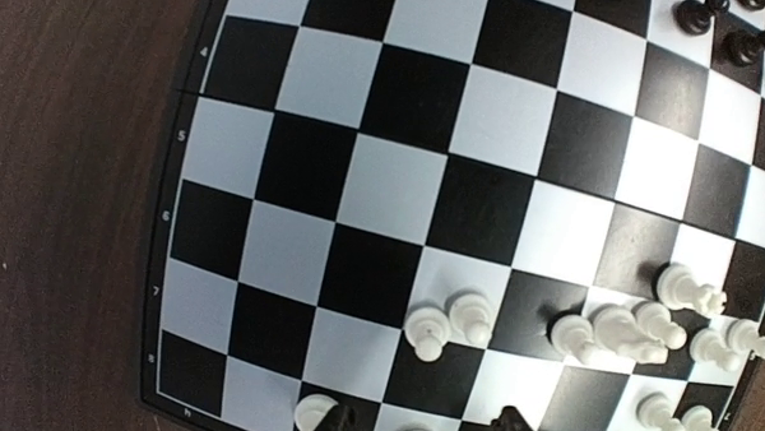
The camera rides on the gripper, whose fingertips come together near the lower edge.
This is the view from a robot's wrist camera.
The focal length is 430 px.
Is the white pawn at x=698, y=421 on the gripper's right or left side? Right, that's it.
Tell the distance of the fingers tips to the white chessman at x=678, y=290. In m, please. Around 0.107 m to the white chessman at x=678, y=290.
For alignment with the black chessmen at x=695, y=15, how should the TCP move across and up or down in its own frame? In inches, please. Go 4.1 in right and 3.9 in up.
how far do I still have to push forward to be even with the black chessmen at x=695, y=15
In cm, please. 8.9 cm.
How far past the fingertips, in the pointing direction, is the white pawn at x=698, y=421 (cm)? About 3.1 cm, forward only.
